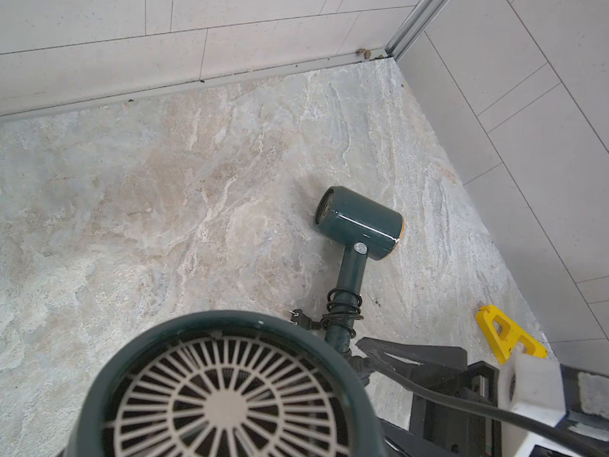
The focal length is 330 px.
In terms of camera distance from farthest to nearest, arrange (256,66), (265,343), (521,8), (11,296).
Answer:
(521,8), (256,66), (11,296), (265,343)

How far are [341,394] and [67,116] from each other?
1.653 feet

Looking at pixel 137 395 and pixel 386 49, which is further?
pixel 386 49

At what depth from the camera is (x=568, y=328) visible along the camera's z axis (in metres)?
0.699

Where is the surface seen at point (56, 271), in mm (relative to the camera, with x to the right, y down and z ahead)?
(-298, 47, 336)

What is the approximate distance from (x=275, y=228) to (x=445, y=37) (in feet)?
1.765

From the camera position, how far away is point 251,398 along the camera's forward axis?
7.1cm

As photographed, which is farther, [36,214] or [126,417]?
[36,214]

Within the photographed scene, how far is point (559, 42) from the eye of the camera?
0.643 meters

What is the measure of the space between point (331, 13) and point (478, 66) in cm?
30.7

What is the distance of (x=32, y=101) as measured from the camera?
39.2 cm

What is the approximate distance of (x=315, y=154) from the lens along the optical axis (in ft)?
1.923

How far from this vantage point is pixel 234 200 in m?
0.484

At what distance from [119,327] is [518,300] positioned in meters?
0.690

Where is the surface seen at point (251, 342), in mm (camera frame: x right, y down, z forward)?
(-14, 28, 81)

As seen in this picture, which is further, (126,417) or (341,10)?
(341,10)

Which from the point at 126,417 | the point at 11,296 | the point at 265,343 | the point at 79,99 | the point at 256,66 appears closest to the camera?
the point at 126,417

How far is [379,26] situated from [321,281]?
1.619ft

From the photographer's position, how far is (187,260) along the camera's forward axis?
419mm

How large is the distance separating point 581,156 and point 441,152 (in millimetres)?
196

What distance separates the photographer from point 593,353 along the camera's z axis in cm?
67.7

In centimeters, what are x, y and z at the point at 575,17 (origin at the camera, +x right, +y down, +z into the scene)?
(39.6, -29.6, 62.7)

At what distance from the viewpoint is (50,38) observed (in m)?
0.361
